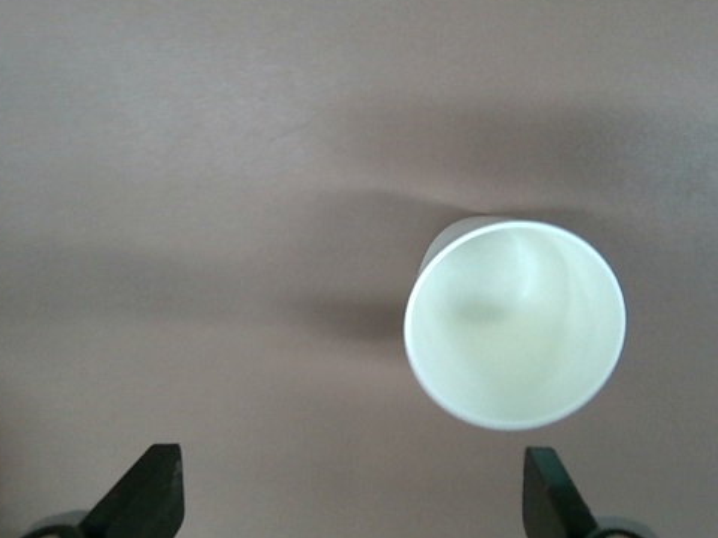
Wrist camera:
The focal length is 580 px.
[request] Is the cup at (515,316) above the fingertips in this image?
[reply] Yes.
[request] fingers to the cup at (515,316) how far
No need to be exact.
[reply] ~0.14 m.
